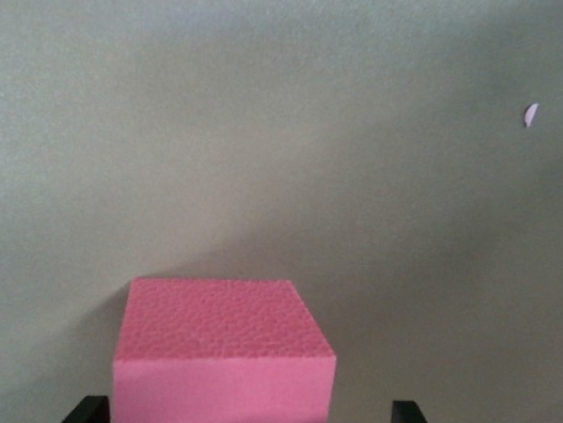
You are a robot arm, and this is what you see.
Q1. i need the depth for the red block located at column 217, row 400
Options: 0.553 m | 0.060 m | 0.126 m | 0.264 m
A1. 0.126 m

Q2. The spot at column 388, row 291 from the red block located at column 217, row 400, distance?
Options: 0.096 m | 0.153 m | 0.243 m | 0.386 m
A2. 0.096 m

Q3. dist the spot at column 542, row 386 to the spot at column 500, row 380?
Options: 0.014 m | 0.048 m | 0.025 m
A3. 0.025 m

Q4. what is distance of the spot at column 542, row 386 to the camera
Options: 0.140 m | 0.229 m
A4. 0.229 m

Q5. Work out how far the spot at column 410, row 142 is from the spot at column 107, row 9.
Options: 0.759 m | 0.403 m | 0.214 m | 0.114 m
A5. 0.114 m

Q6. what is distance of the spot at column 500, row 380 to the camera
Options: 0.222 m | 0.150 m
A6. 0.222 m

